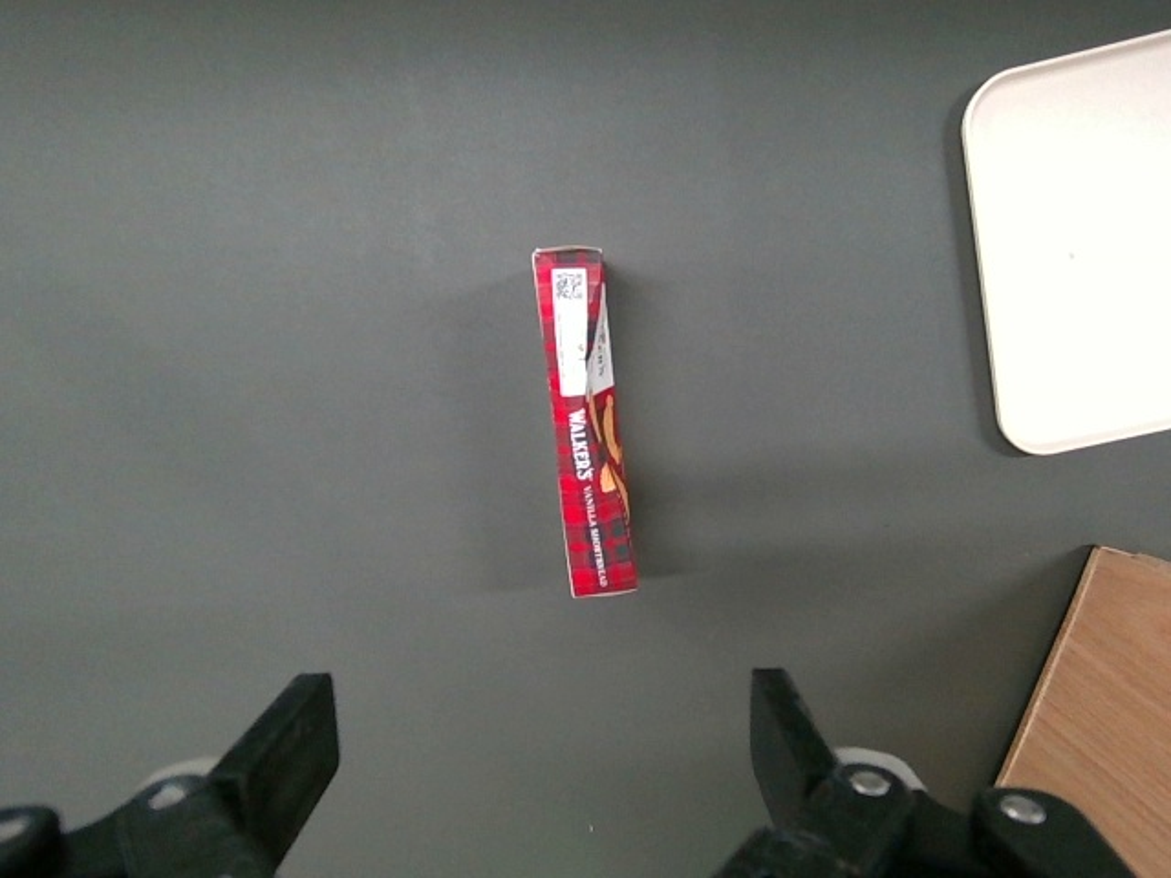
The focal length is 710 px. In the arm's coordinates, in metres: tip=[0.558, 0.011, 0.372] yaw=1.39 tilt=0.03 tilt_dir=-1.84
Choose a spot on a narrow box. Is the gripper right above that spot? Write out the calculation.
Narrow box: pixel (590, 445)
Spot straight below the gripper: (579, 461)
Error right in the picture ≈ 0.007 m
Error up in the picture ≈ 0.010 m
Picture right, in the arm's axes = (cos(yaw), sin(yaw)) = (cos(1.39), sin(1.39)) = (0.180, 0.984)
Picture up, in the arm's axes = (-sin(yaw), cos(yaw)) = (-0.984, 0.180)
Move = error right · picture right + error up · picture up = 0.007 · (0.180, 0.984) + 0.010 · (-0.984, 0.180) = (-0.009, 0.009) m
Target = tip + move = (0.558, 0.011) + (-0.009, 0.009) = (0.549, 0.020) m
Distance to move = √((-0.009)² + 0.009²) = 0.013 m
Lined up (within 0.02 m)? 0.013 < 0.02, so yes
